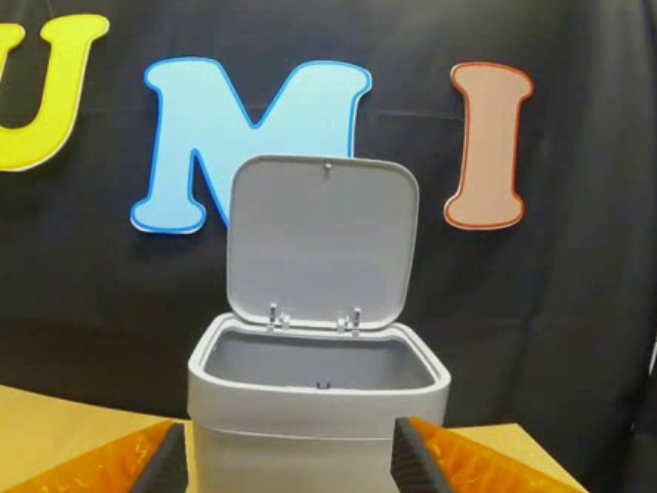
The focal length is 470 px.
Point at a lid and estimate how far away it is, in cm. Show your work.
Position in the image: (320, 239)
Edge pixels: (228, 238), (413, 246)
Apparent size = √((413 − 228)² + (246 − 238)²) = 185 px
Actual size ≈ 19.1 cm
Distance = focal length × actual size / apparent size = 470 × 19.1 / 185 = 48.5 cm
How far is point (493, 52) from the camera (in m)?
0.67
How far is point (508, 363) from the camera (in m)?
0.74
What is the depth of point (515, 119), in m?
0.68
